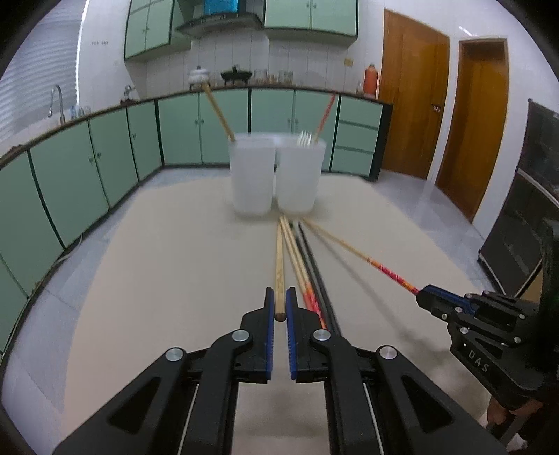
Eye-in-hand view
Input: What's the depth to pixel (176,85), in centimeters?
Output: Maybe 179.0 centimeters.
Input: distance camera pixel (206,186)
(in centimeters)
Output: It's about 44.0 centimeters away.
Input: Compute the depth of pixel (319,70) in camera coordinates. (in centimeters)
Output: Around 164.5 centimeters.
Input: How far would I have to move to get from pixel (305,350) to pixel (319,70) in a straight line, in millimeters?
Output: They're about 2363 millimeters apart.
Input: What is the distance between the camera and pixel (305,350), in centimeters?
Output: I'd estimate 7.2 centimeters.
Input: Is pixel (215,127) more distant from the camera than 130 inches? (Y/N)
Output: N
